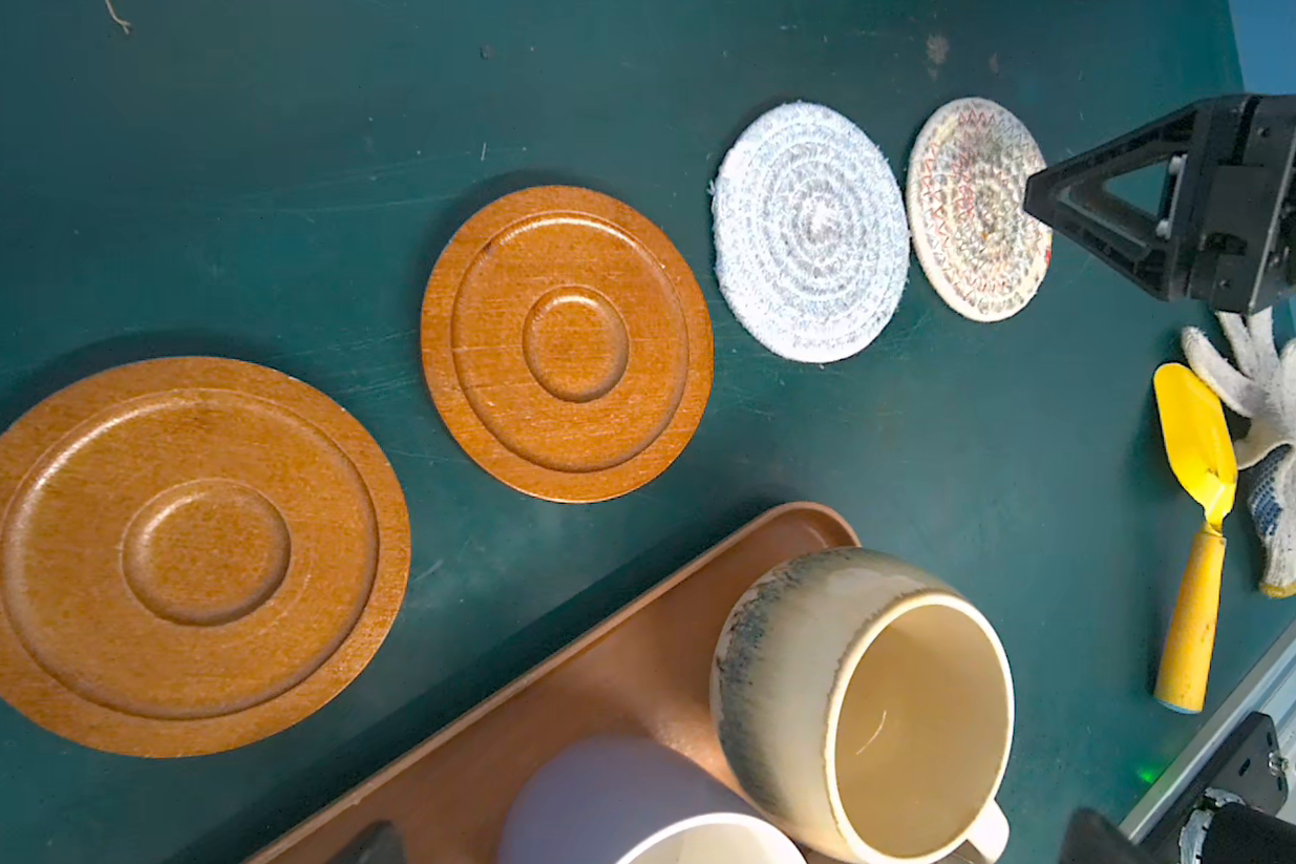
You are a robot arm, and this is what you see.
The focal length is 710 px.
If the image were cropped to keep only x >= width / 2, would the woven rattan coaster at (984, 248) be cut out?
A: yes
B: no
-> B
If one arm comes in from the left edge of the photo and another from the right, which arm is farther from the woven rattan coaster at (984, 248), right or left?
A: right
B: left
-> B
